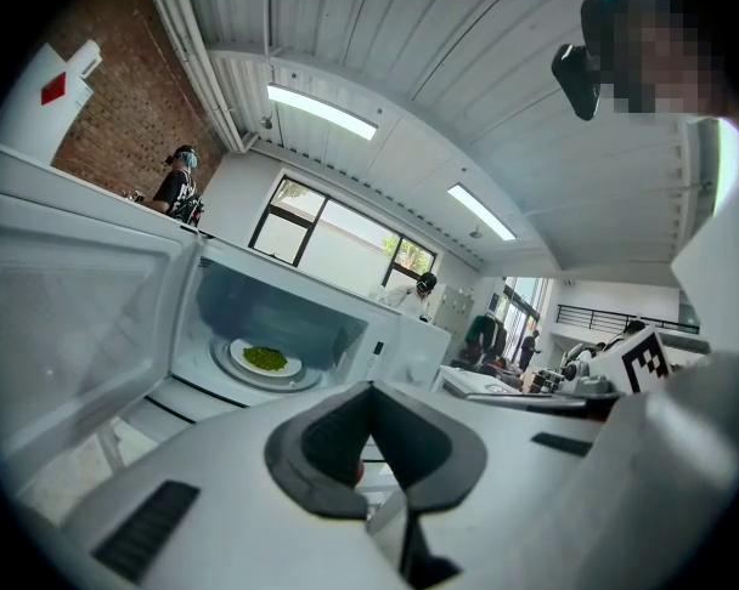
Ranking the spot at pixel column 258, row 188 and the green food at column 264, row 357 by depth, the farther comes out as the spot at pixel column 258, row 188.
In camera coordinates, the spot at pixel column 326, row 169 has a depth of 8 ft.
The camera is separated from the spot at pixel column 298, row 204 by 9 ft.
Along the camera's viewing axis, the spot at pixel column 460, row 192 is 5 ft out.
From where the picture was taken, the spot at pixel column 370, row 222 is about 10 ft away.
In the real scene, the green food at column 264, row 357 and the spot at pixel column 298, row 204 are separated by 10 ft, point to point.
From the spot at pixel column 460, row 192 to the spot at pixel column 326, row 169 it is 7 ft.
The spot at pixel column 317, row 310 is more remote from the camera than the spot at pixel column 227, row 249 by 1 ft.
